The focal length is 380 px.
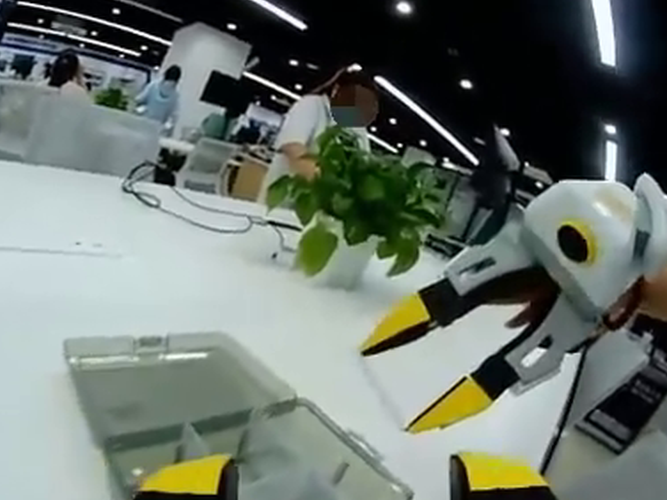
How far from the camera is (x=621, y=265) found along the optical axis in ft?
0.494

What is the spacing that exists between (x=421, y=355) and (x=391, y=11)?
4.225 m

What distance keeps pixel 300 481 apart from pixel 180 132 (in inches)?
203.26

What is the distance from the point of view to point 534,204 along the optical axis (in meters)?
0.195

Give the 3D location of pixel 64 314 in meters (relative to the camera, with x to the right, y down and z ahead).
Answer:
(-0.273, 0.056, 0.303)

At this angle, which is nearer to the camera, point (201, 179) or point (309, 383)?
point (309, 383)

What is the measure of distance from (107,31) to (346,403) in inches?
268.76

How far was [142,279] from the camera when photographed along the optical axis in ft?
1.477

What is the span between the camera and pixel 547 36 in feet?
8.912

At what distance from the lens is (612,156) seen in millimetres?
3711

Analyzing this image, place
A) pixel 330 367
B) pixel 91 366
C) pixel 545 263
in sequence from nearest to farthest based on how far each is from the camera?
1. pixel 545 263
2. pixel 91 366
3. pixel 330 367

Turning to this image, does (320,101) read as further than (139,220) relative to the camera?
Yes

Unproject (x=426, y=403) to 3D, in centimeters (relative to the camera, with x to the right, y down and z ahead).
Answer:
(11.6, 18.9, 42.6)

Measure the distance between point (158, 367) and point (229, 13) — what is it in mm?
5737

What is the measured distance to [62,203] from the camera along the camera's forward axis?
0.597 m

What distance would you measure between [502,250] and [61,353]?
0.357 metres

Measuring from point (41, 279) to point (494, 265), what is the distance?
455 millimetres

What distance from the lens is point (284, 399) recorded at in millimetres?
277

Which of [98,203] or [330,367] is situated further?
[98,203]

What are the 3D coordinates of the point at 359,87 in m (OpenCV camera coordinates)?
(0.120, -0.793, 1.697)

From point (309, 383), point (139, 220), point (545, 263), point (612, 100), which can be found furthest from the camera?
point (612, 100)

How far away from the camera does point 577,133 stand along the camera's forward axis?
12.716ft

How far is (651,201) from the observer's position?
0.492ft
